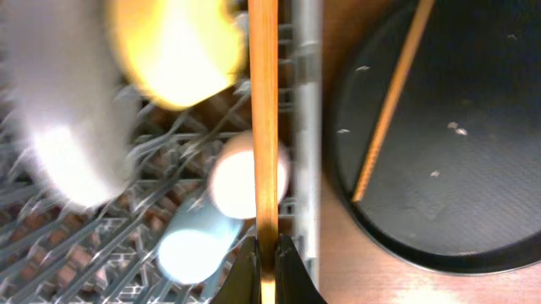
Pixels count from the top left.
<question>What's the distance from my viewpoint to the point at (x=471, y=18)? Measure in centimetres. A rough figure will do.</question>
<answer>Approximately 29 cm.</answer>
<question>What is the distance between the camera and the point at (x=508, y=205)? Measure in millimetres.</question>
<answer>Close to 337 mm.</answer>
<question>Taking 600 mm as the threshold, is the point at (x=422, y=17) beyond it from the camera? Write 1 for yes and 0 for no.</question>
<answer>0</answer>
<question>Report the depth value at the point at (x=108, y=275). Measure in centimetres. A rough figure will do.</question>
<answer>37 cm.</answer>
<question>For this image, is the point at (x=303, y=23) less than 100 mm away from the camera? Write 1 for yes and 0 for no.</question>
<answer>0</answer>
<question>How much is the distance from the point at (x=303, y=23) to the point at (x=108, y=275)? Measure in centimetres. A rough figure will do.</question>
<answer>Roughly 39 cm.</answer>
